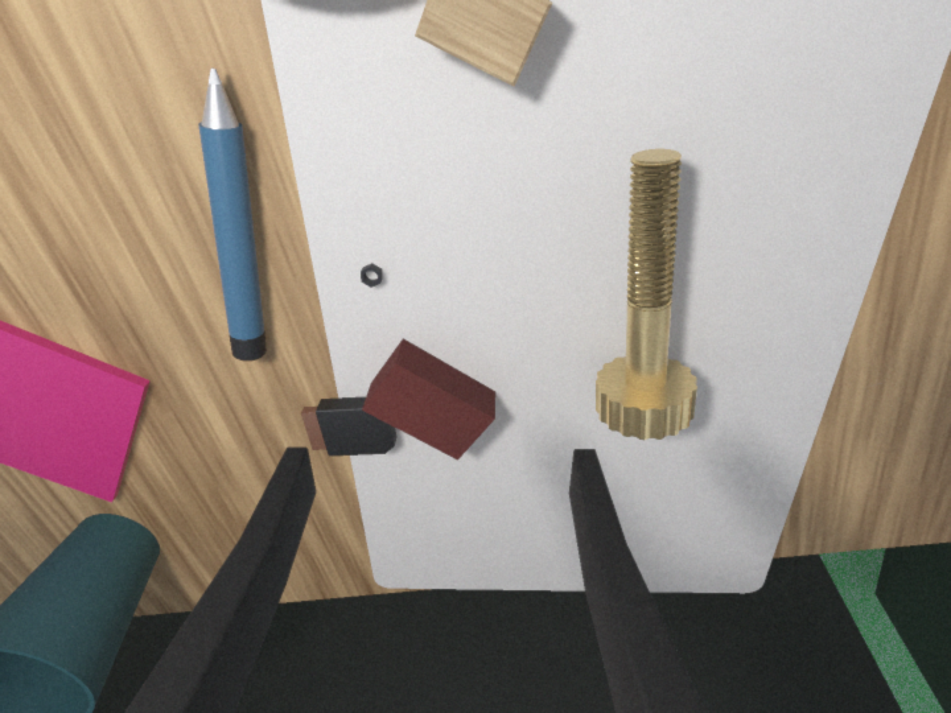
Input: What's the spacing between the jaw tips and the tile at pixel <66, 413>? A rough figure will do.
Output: Approximately 30 cm.
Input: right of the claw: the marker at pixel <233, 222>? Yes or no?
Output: No.
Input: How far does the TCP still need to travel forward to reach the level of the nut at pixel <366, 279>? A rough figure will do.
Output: Approximately 16 cm.
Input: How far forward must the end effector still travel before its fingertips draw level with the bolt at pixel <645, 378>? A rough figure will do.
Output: Approximately 12 cm.
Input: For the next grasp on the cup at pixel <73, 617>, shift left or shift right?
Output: Left.
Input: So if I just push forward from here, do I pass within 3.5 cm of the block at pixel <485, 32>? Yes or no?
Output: No.
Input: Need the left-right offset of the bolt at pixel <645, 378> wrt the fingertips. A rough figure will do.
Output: Right: 9 cm.
